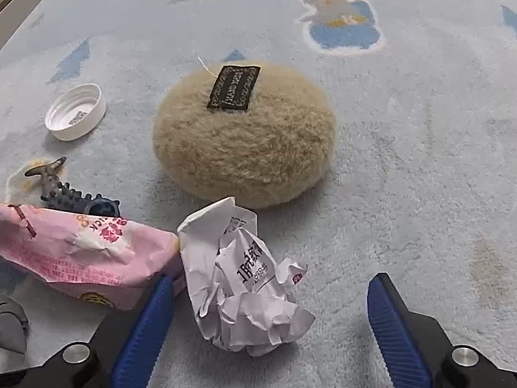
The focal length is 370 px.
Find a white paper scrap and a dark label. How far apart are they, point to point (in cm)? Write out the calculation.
White paper scrap: pixel (238, 289), depth ~ 10.8 cm
Dark label: pixel (231, 91), depth ~ 13.7 cm
Difference across the image ~ 6.8 cm
Depth difference = 13.7 - 10.8 = 2.9 cm
Distance = sqrt(difference across the image**2 + depth difference**2) = sqrt(6.8**2 + 2.9**2) = 7.4 cm
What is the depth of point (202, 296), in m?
0.107
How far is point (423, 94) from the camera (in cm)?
18.2
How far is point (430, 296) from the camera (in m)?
0.125
